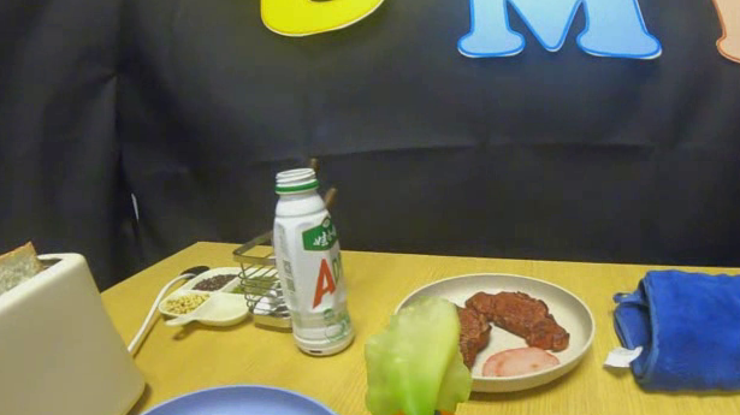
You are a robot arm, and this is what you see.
For someone facing the lens head-on, which arm, left or right, would have to reach across their body to touch the folded blue towel at (706, 328)? Right.
Would the NumPy slice img[:, img.shape[1] // 2:] include the part of the folded blue towel at (706, 328)? Yes.
